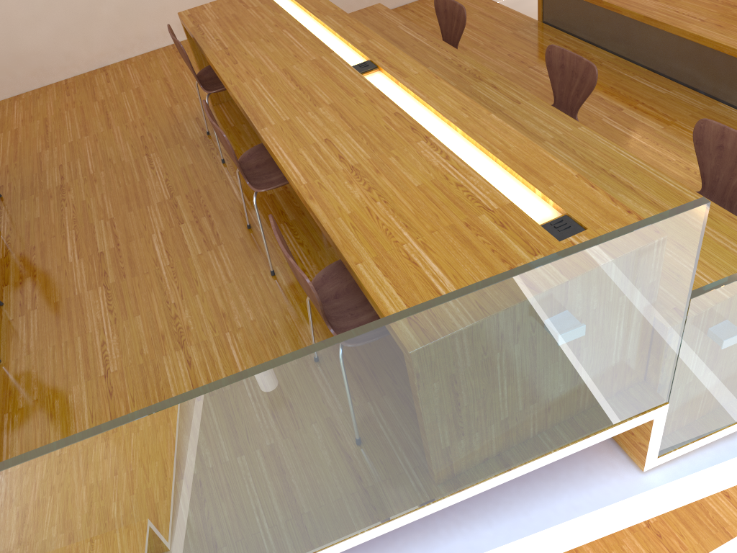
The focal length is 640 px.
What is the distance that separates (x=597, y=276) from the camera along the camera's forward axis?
59.3 inches

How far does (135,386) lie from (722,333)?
2025 mm

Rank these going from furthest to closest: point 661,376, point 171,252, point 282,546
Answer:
point 171,252
point 661,376
point 282,546

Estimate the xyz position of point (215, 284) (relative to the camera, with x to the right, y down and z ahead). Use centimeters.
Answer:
(-68, 4, 282)

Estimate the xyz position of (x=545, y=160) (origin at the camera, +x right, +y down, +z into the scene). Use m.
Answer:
(0.56, -0.37, 2.02)

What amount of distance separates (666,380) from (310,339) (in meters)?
1.25

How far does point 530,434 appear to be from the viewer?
183 cm

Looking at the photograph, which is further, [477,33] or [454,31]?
[477,33]

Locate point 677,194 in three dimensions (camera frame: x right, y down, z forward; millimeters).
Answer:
(1098, -293, 2266)

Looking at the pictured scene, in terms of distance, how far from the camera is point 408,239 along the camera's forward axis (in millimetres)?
1844

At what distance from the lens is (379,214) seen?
1.96m

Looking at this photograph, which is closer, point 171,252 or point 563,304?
point 563,304

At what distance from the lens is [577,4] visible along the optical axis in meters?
4.60

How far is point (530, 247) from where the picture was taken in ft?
5.66

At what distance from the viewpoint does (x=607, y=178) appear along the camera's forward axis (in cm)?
240

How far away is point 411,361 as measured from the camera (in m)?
1.47

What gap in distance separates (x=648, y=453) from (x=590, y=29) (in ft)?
11.3

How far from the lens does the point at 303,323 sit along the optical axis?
254 centimetres

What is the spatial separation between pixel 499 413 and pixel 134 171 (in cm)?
283

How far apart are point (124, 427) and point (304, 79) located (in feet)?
6.29

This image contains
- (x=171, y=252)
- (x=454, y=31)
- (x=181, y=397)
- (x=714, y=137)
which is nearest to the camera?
(x=181, y=397)

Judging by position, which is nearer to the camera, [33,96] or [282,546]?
[282,546]

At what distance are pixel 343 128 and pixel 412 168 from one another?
0.43 m
